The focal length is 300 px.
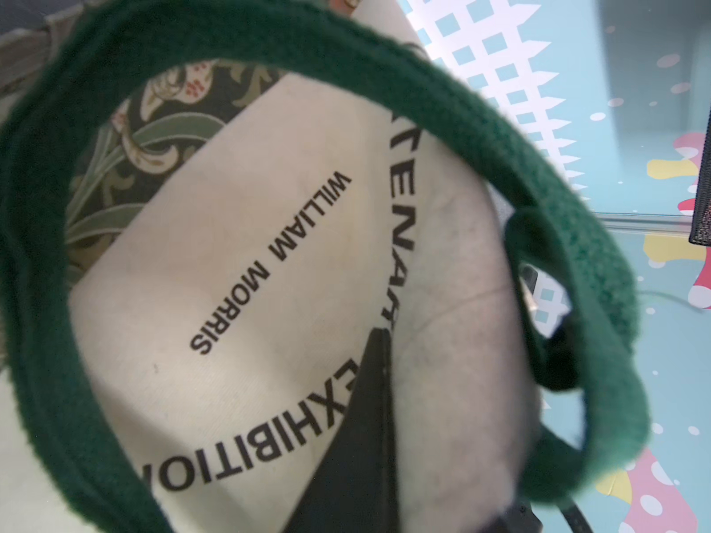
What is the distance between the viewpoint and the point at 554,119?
520mm

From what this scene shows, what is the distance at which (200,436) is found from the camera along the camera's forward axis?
0.12m

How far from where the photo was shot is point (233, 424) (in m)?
0.12

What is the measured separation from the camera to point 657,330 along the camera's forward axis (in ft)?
2.34

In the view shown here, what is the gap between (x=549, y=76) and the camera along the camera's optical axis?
1.455 feet

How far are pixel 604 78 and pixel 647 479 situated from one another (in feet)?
2.46

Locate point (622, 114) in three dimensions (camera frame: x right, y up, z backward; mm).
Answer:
(426, 228, -484)

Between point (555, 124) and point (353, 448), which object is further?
point (555, 124)

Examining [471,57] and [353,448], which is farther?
[471,57]

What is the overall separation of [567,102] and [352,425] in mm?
603

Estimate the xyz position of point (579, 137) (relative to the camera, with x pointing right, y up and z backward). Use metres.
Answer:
(0.403, 0.218, -0.547)

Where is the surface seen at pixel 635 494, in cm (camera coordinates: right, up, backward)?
(59.0, -45.2, -66.0)

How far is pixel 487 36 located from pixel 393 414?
0.50m

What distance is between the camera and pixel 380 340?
0.08 meters

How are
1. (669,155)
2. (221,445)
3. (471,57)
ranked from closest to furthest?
(221,445) → (471,57) → (669,155)

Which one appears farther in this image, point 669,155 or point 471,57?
point 669,155

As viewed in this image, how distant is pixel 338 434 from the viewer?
0.06m

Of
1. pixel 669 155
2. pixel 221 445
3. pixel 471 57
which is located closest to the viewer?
pixel 221 445

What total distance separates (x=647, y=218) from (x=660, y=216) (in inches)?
0.88

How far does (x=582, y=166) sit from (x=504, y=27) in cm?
36.4

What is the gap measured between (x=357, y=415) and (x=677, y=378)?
940mm

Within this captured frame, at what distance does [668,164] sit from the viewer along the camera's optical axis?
1.868ft

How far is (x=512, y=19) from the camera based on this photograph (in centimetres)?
38.0
